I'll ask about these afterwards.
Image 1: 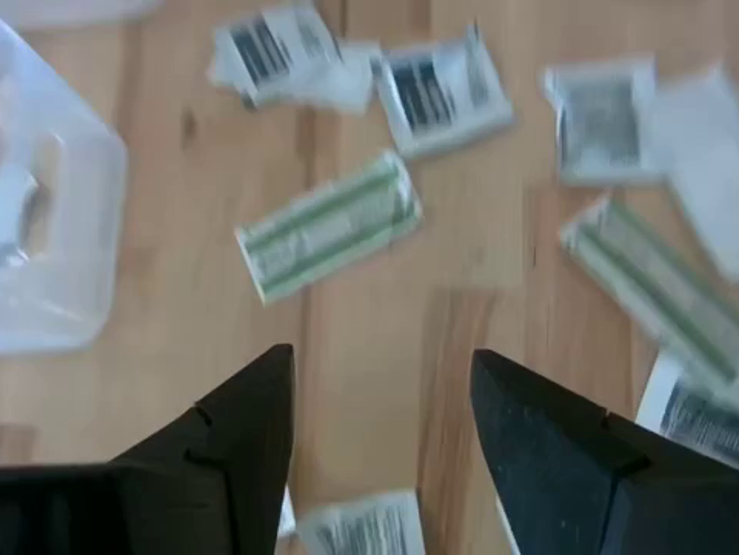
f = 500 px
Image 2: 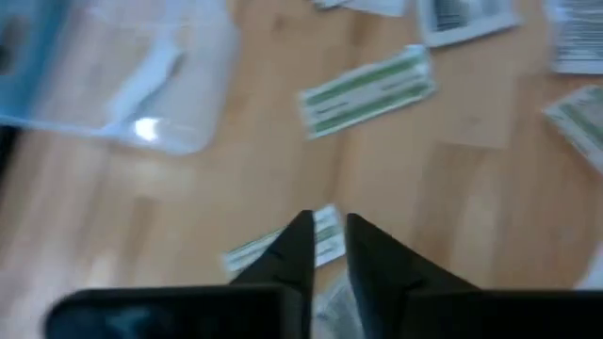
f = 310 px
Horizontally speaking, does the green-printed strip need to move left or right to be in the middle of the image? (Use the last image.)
left

